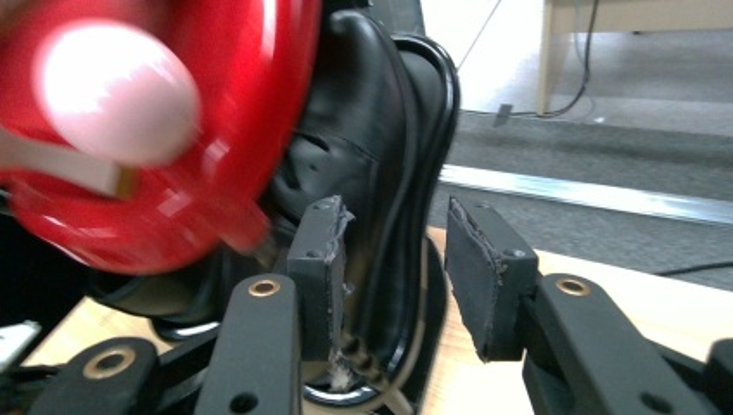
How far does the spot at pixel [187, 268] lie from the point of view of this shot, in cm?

Close to 28.8 cm.

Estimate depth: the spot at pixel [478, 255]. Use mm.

Maybe 82 mm.

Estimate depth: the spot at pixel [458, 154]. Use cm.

146.1 cm.

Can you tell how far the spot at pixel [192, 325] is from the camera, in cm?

I'd say 32.7 cm.

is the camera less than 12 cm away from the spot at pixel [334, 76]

no

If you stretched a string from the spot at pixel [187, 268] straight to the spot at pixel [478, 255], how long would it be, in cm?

I'd say 26.5 cm.

